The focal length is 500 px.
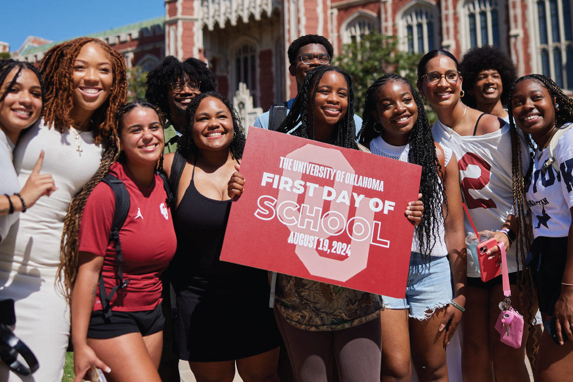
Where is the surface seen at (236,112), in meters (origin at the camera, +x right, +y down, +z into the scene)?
(-0.34, -0.53, 3.41)

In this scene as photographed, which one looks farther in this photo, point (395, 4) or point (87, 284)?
point (395, 4)

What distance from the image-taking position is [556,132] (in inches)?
109

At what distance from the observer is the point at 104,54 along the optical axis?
108 inches

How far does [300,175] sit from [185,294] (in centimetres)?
92

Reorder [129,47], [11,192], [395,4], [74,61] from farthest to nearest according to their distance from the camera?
[129,47]
[395,4]
[74,61]
[11,192]

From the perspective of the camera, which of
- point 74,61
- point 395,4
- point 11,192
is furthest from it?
point 395,4

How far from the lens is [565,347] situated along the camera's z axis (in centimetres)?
252

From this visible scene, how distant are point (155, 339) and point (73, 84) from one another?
1.40 meters

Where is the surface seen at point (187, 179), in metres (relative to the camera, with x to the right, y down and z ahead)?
(-0.56, -0.06, 2.84)

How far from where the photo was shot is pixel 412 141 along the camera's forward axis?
9.76 feet

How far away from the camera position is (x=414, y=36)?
2165 centimetres

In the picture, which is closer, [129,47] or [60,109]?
[60,109]

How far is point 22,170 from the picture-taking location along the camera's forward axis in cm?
236

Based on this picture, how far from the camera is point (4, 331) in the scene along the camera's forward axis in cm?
218

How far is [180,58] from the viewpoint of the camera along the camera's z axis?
25948 mm

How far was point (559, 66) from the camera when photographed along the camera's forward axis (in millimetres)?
19127

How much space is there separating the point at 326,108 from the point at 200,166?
819 mm

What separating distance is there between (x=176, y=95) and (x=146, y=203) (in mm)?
1527

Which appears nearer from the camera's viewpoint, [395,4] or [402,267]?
[402,267]

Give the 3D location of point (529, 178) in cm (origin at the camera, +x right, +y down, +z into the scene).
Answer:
(148, -8, 302)

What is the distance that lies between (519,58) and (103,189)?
20.2m

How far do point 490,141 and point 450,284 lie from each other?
0.99 m
